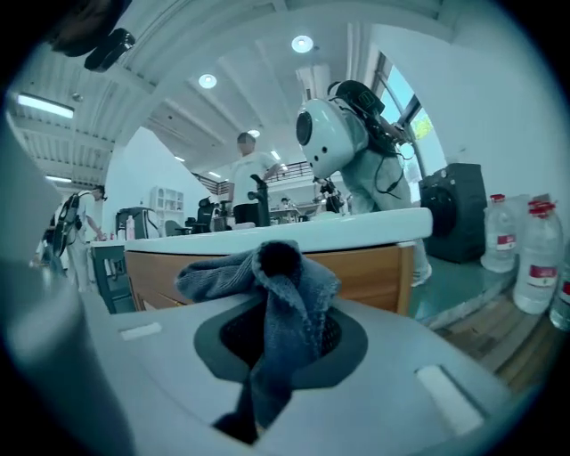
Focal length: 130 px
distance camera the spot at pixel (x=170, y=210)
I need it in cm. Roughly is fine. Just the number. 314
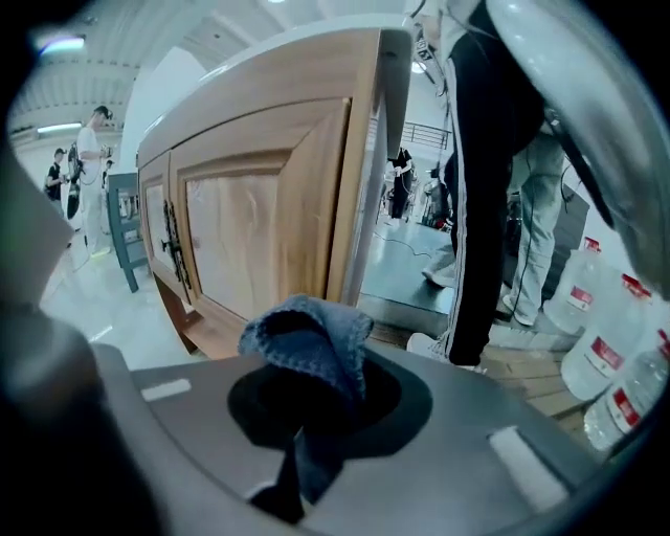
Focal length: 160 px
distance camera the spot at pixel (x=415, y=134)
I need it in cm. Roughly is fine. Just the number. 440
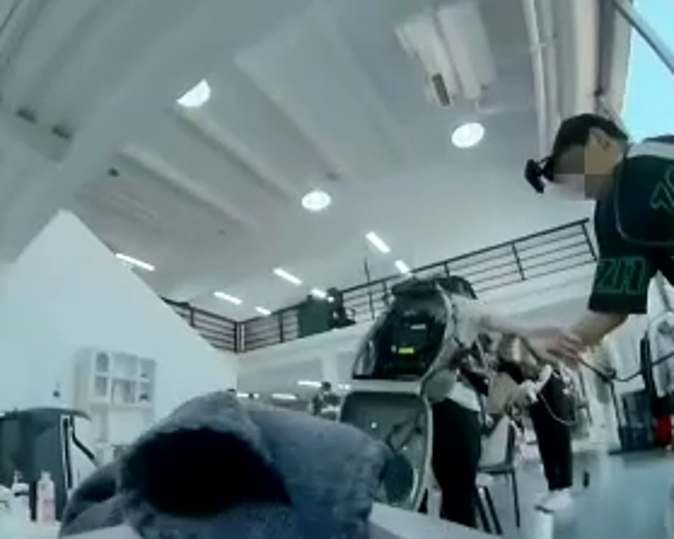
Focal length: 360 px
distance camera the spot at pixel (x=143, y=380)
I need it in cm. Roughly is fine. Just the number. 410
